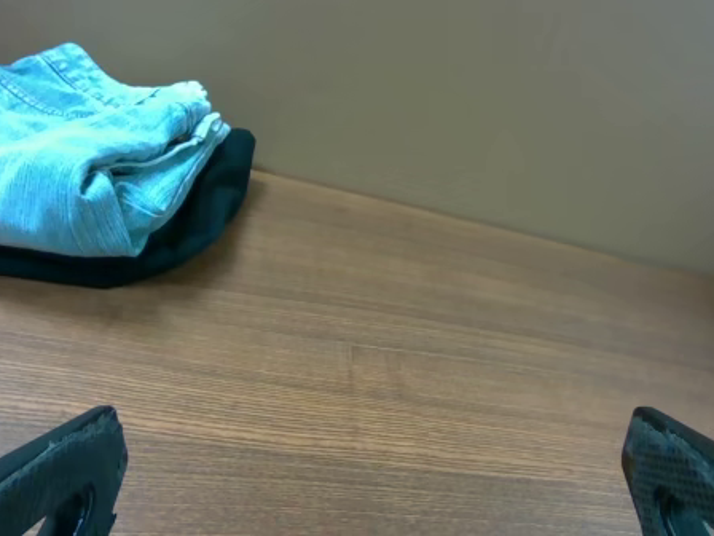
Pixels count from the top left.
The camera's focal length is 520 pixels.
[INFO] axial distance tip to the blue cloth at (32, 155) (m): 0.221
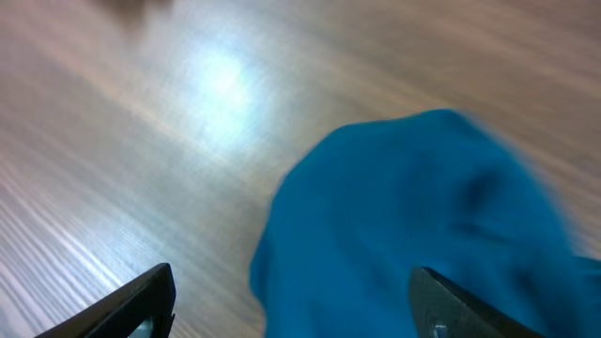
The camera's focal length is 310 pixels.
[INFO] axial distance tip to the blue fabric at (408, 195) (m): 0.140
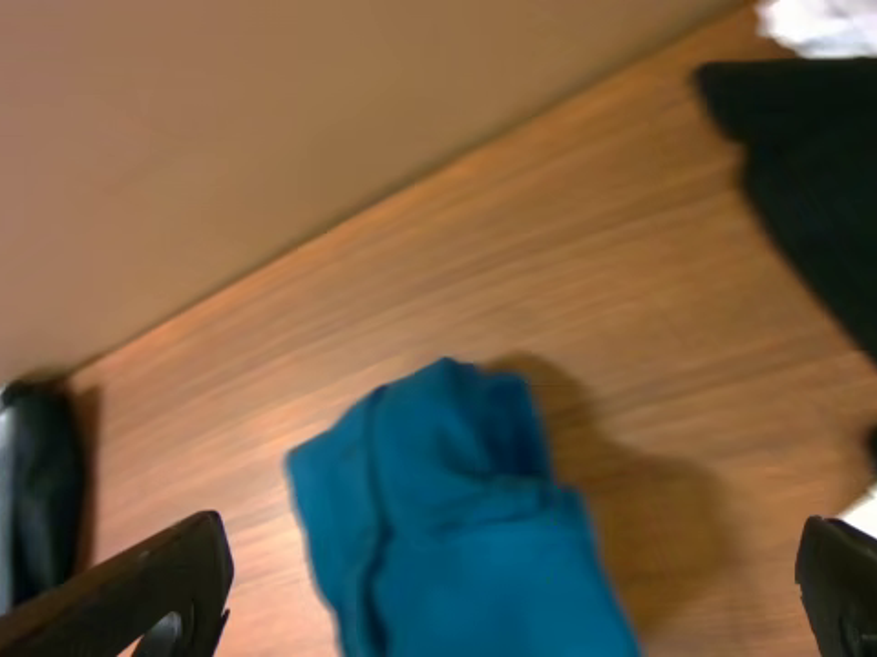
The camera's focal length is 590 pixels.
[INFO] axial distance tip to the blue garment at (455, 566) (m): 0.152
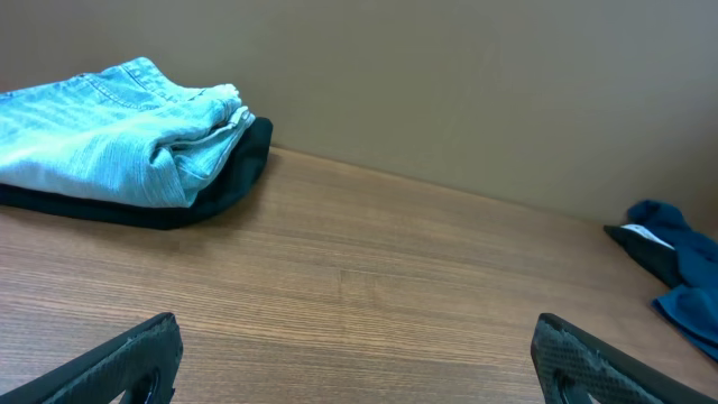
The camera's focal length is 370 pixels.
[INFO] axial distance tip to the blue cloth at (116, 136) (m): 0.222
